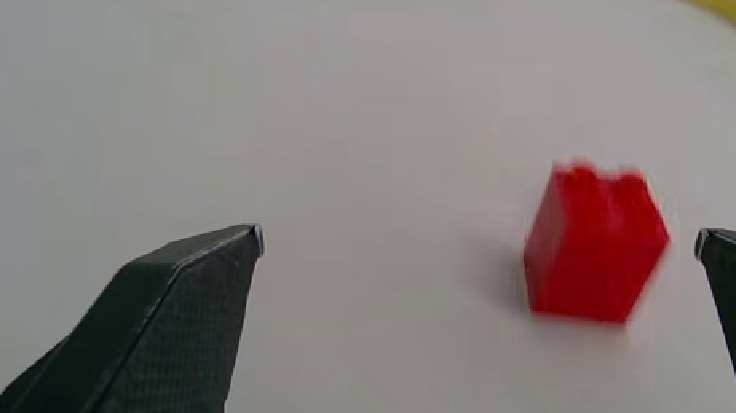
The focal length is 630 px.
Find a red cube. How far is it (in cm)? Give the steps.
Location: (597, 239)
Endpoints: (584, 318), (608, 175)
Apparent span = √((608 − 584)² + (318 − 175)²) = 145 px
Physical span ≈ 4.3 cm
Distance = focal length × physical span ÷ apparent span = 630 × 4.3 ÷ 145 = 18.7 cm
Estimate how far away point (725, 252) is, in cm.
9.4
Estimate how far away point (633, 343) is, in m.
0.181
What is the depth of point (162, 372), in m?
0.066
